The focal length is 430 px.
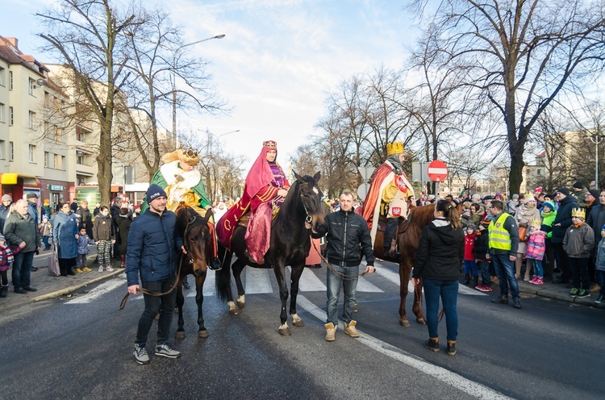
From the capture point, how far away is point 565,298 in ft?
27.2

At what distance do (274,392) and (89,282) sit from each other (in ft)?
26.2

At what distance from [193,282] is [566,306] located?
7702 millimetres

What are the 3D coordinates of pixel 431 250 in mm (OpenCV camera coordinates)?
(1611, 631, 5355)

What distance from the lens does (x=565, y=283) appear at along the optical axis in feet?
31.8

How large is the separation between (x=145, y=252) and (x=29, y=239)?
6118 millimetres

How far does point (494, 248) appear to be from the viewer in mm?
8141

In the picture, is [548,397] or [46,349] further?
[46,349]

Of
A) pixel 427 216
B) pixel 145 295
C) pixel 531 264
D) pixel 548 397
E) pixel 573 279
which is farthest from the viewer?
pixel 531 264

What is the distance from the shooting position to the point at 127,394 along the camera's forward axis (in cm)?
411

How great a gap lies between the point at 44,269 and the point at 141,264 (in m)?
9.63

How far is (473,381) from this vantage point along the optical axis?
4395mm

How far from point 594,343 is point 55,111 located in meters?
17.7

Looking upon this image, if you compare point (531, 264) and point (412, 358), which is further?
point (531, 264)

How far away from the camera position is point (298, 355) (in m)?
5.07

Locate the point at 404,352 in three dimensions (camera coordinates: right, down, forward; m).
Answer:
(1.24, 1.85, 5.21)

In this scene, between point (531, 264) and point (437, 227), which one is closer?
point (437, 227)

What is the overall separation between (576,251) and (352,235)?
5423 millimetres

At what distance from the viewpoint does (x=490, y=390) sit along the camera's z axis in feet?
13.6

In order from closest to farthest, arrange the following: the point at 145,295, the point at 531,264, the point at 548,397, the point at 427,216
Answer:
the point at 548,397 < the point at 145,295 < the point at 427,216 < the point at 531,264

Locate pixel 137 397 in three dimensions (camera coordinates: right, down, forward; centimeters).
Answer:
(-157, 187, 406)

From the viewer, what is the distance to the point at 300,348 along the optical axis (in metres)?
5.30

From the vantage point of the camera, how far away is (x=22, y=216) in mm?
9398
